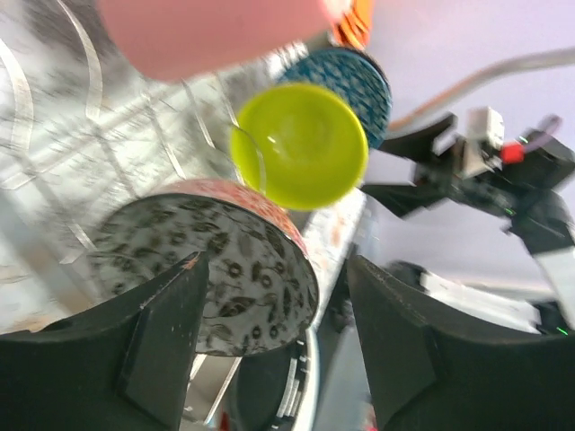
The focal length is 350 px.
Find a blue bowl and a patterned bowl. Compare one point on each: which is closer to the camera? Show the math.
Blue bowl: pixel (344, 71), depth ≈ 32.8 cm
Patterned bowl: pixel (260, 307), depth ≈ 20.0 cm
Depths: 20.0 < 32.8
Closer to the camera: patterned bowl
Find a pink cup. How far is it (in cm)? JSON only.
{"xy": [172, 39], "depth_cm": 18.1}
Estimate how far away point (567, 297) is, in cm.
52.0
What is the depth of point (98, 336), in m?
0.064
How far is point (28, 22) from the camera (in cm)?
18.6
